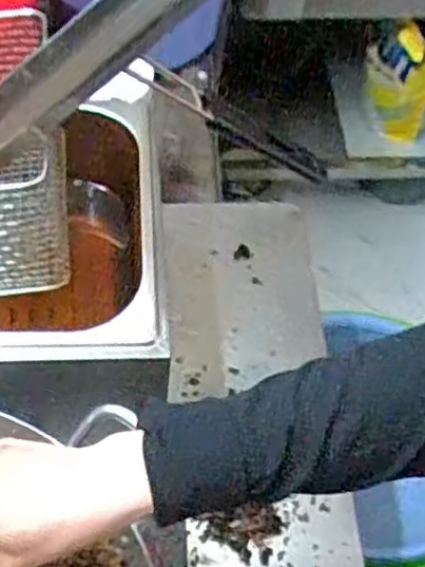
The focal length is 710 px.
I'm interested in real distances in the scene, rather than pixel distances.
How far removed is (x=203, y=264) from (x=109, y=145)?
178mm

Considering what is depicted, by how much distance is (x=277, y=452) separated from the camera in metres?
0.362

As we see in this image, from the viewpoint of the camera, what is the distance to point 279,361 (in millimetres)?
712

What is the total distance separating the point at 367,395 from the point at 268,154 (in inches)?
55.51

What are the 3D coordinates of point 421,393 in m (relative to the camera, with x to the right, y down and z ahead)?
(0.101, 0.055, 0.359)

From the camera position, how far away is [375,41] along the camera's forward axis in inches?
60.09

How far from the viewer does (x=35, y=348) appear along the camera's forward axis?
497 mm

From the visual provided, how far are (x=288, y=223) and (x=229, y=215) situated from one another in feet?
0.213

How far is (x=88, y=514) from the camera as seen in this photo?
33.4 centimetres

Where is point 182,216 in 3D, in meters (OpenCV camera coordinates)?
(-0.035, -0.070, 0.798)

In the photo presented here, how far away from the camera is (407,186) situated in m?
1.763

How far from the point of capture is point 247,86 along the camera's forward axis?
5.381ft

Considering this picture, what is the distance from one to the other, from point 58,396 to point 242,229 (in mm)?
352

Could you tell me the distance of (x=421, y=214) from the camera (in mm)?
1808

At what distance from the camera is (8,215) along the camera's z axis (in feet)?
1.509

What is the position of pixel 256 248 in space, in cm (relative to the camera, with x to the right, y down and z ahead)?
(4.6, -3.4, 79.5)
